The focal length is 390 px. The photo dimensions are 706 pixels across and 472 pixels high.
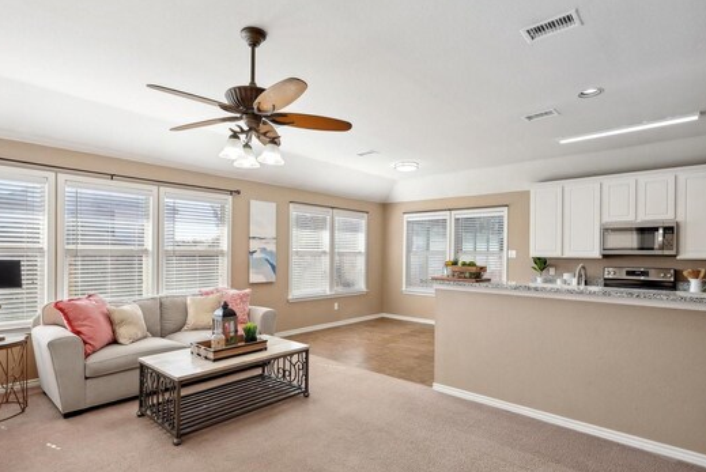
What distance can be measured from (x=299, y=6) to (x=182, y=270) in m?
3.69

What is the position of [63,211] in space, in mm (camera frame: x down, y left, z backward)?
(-245, 2945, -3878)

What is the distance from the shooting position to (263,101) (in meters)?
2.27

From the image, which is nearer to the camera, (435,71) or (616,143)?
(435,71)

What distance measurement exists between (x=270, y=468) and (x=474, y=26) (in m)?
2.99

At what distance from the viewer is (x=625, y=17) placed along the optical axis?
2.36m

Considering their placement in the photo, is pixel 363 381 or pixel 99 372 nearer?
pixel 99 372

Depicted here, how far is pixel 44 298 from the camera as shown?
3747mm

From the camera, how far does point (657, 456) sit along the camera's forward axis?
8.92ft

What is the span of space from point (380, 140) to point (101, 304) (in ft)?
11.5

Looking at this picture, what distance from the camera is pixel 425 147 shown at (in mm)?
5178

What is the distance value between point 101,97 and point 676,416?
5100 millimetres

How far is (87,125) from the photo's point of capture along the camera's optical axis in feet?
12.3

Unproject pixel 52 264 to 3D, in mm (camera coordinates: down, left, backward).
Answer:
(287, 2996, -3777)

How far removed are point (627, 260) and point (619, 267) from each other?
130mm

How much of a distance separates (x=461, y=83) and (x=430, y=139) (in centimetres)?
155

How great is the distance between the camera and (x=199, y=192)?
16.6 feet

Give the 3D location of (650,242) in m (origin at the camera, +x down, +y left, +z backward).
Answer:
(0.09, -3.63, -5.02)

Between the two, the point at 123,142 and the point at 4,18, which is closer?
the point at 4,18

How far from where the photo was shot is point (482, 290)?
3.62 metres

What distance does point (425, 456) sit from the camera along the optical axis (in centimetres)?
263

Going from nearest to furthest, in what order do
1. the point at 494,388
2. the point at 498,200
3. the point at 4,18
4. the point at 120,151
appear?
the point at 4,18 → the point at 494,388 → the point at 120,151 → the point at 498,200

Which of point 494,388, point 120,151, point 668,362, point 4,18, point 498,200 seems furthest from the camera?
point 498,200
